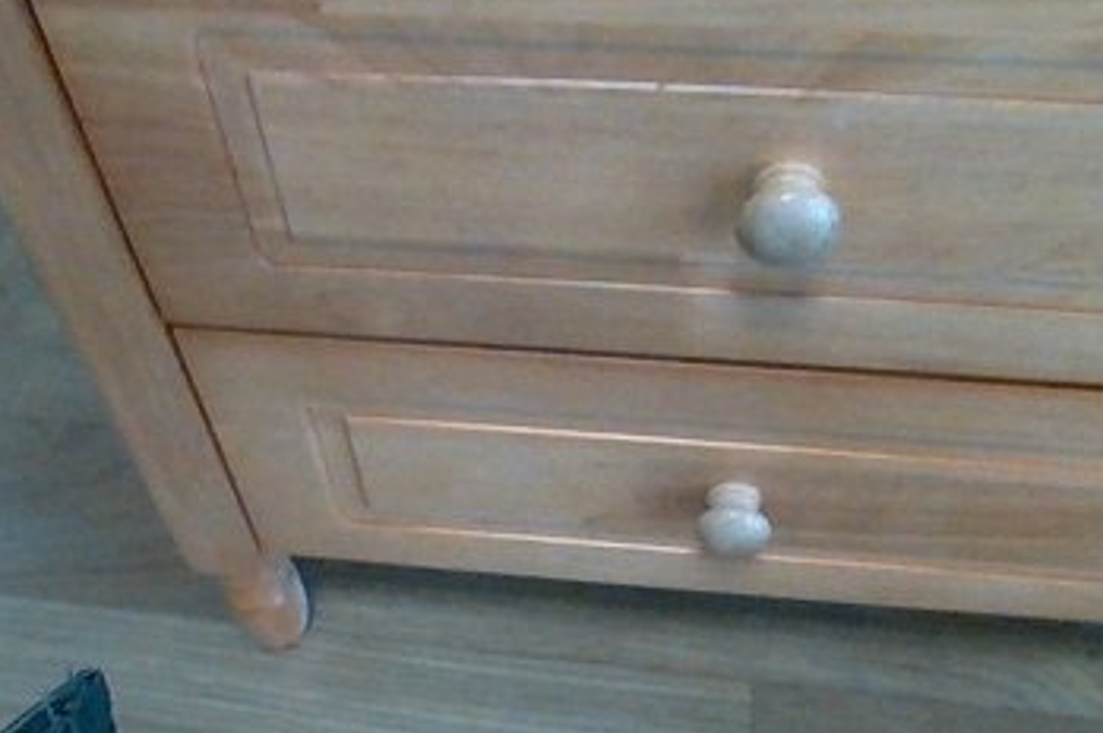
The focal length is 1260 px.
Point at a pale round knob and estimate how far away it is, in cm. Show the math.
Location: (788, 225)
Edge pixels: (772, 263), (814, 171)
Size in pixels = √((814 − 772)² + (263 − 171)²) = 101 px
True size ≈ 2.5 cm
Distance = focal length × true size ÷ size in pixels = 1260 × 2.5 ÷ 101 = 31.2 cm
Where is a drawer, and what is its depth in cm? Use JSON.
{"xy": [914, 494], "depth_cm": 43.4}
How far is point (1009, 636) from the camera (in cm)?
61.1
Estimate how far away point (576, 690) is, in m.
0.607
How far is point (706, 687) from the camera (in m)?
0.604
